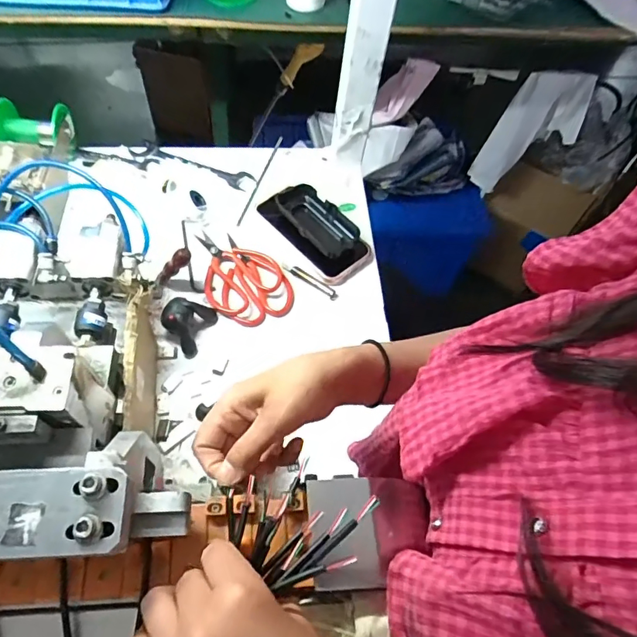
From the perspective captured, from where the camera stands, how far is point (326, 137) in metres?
1.02

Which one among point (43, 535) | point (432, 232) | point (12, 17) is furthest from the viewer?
point (432, 232)

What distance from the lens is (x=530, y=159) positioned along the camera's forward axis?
1.15 metres

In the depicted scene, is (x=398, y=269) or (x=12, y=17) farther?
(x=398, y=269)

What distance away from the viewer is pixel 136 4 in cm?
53.4

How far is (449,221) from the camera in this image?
1.12 m

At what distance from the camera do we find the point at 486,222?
3.758 ft

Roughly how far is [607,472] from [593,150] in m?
1.10

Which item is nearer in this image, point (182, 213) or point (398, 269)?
point (182, 213)

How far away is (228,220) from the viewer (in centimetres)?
58.0

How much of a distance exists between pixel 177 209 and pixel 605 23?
60.1 cm

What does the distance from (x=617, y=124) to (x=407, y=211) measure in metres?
0.51

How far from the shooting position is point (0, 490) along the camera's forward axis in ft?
0.73

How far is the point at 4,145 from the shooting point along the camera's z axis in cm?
49.7

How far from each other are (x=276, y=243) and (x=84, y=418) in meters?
0.32

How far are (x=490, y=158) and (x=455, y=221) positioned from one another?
17.2 centimetres

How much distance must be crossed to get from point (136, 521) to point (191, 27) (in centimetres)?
56.8

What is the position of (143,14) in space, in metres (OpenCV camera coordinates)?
(-0.209, -0.363, 0.546)

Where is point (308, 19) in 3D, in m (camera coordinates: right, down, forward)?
(-0.013, -0.377, 0.588)

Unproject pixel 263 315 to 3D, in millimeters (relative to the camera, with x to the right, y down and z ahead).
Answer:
(-63, -3, 522)

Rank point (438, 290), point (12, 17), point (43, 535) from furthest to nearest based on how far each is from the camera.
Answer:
point (438, 290)
point (12, 17)
point (43, 535)

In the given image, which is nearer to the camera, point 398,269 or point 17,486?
point 17,486

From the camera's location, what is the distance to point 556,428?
242 mm
